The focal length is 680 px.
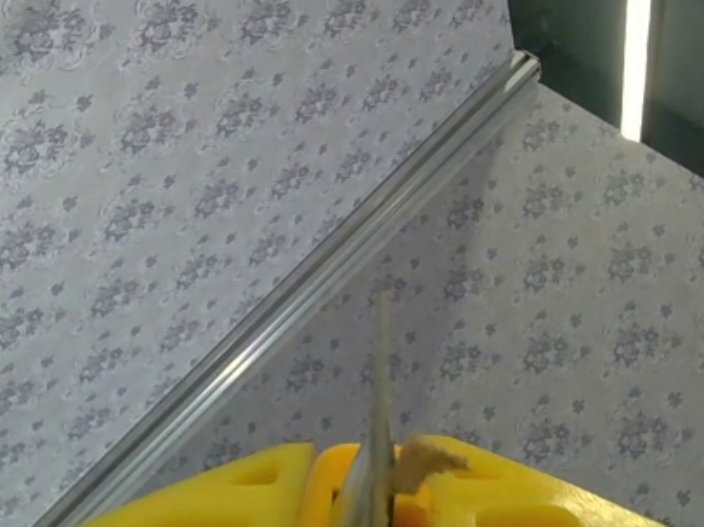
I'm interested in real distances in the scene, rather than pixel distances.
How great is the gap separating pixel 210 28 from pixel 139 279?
24.8 centimetres

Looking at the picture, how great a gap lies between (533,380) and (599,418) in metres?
0.070

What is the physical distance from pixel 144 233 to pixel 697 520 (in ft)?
1.787

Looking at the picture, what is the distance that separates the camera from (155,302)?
26.21 inches

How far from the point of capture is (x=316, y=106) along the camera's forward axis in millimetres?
641

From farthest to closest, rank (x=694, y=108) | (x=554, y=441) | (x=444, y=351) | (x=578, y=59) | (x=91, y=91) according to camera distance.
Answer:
(x=578, y=59)
(x=694, y=108)
(x=444, y=351)
(x=554, y=441)
(x=91, y=91)

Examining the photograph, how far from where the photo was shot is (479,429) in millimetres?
691

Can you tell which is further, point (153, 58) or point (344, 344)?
point (344, 344)

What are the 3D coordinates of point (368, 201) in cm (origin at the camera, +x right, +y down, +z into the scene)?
(1.9, -7.2, 79.2)

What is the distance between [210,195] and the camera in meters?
0.624

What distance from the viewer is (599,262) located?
0.712 m

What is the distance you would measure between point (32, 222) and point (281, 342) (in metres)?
0.344

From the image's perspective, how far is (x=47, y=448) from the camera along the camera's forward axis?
0.696 m

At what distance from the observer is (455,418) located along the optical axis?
0.702 m

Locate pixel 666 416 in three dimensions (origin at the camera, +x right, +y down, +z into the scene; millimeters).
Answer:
(292, 142, 640)

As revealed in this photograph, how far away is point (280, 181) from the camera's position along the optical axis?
2.214ft

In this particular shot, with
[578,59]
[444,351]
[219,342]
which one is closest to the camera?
[444,351]

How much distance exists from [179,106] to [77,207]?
113 millimetres

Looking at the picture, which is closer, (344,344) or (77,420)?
(77,420)

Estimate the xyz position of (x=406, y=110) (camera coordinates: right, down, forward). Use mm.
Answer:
(60, -168, 738)

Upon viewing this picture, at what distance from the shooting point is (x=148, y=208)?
1.916ft

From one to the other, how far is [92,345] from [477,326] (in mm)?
388

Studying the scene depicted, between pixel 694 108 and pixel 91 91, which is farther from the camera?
pixel 694 108
